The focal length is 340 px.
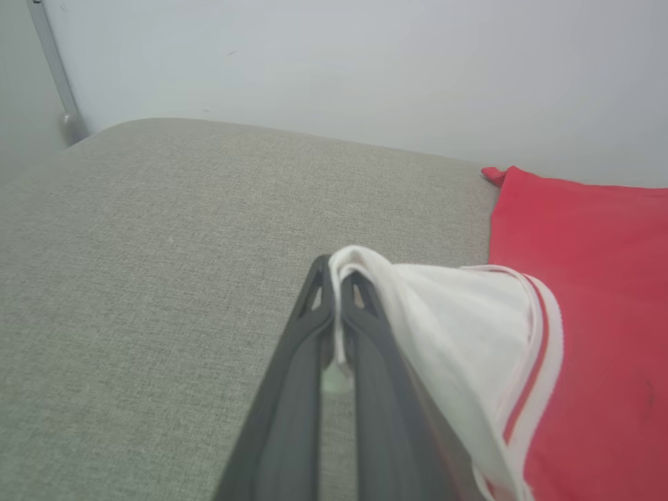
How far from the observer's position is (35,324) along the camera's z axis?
20.2 cm

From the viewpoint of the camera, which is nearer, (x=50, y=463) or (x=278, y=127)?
(x=50, y=463)

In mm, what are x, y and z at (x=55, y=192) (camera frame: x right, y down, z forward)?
(-245, -51, 304)

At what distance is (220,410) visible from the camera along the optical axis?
177mm

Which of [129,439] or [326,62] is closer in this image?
[129,439]

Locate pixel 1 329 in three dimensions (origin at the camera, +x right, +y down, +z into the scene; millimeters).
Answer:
(-191, 45, 199)

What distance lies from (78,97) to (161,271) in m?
0.673

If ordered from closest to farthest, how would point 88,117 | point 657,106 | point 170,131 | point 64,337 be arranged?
point 64,337, point 170,131, point 657,106, point 88,117

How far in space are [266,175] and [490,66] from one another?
42.4 centimetres

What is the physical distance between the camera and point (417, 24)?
0.499 metres

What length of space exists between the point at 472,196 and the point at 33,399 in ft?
1.198

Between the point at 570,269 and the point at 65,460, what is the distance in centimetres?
35.0

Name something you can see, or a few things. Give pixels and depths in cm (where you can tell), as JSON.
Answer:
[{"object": "pale wall", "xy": [395, 62], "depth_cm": 53.9}, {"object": "thin metal rod", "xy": [56, 62], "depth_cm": 62.7}, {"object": "white sleeve", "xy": [458, 313]}]

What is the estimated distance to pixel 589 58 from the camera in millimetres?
487

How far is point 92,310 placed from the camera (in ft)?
0.693

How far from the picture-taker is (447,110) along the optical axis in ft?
1.883

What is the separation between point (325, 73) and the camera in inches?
22.39

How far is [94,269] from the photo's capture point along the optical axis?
0.770 feet
